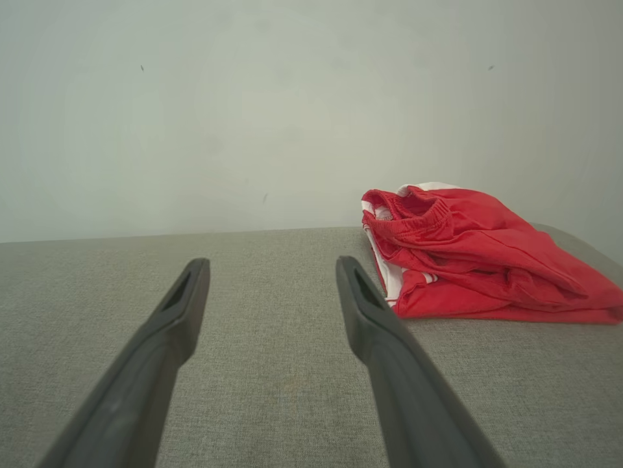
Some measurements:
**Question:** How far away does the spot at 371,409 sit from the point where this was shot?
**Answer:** 7.6 inches

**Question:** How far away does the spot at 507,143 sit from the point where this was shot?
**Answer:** 20.0 inches

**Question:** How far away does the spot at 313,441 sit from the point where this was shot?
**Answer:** 6.9 inches

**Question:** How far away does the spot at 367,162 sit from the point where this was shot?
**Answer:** 21.2 inches

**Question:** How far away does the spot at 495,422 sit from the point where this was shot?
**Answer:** 7.4 inches

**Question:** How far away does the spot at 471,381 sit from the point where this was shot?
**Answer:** 8.4 inches

